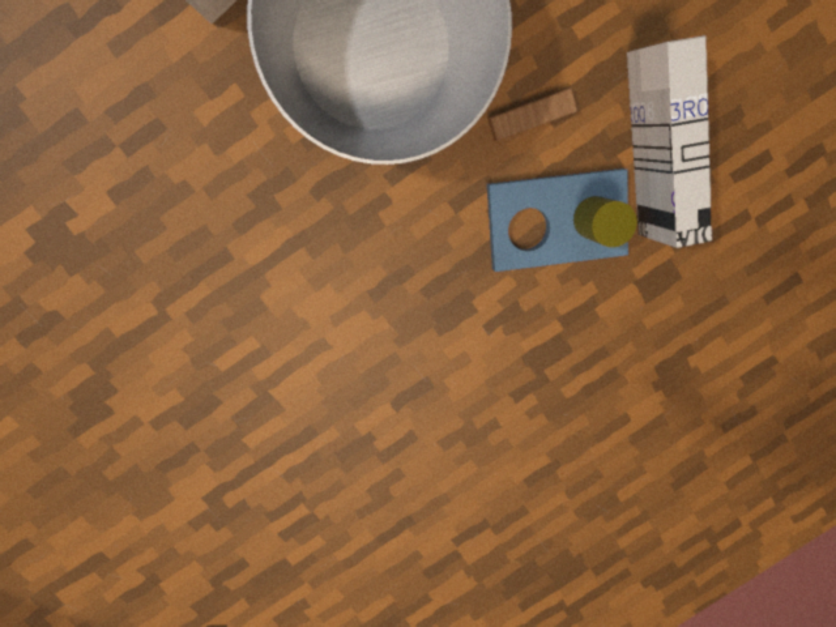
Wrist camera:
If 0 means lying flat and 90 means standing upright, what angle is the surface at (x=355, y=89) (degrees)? 0
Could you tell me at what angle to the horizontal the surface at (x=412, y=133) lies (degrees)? 72
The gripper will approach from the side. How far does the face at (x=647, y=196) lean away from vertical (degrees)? 0
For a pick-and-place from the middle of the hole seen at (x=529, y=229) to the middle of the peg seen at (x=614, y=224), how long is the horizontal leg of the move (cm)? 4.4
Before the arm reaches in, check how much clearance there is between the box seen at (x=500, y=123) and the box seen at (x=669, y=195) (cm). 3.9
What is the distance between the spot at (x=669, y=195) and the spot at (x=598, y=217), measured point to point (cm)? 4.4
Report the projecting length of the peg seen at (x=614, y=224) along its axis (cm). 3.2
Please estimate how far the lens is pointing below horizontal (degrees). 72
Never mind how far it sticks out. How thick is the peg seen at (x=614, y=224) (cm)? 2.9
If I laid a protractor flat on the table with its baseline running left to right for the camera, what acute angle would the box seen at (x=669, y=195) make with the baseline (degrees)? 81
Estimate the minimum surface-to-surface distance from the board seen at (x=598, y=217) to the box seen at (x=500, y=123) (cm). 2.6
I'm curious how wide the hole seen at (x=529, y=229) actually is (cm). 2.9
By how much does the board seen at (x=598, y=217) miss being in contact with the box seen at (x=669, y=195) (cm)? 0.8
